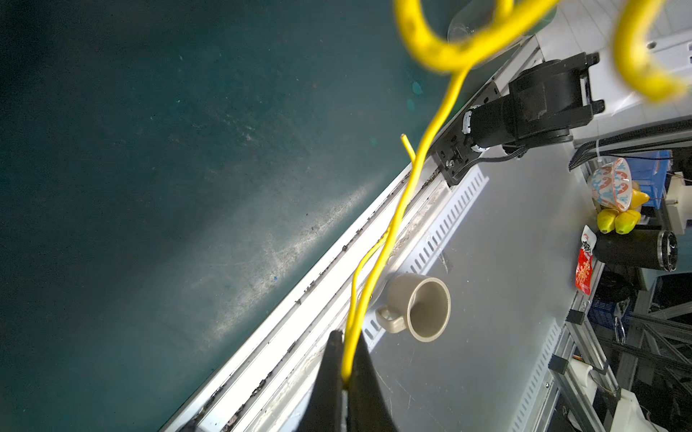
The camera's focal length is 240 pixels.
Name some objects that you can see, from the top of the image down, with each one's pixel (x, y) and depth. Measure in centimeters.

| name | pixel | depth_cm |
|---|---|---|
| yellow lemon | [606, 218] | 58.2 |
| yellow lemon | [624, 223] | 55.4 |
| red snack packet | [584, 271] | 57.4 |
| beige mug | [420, 304] | 31.5 |

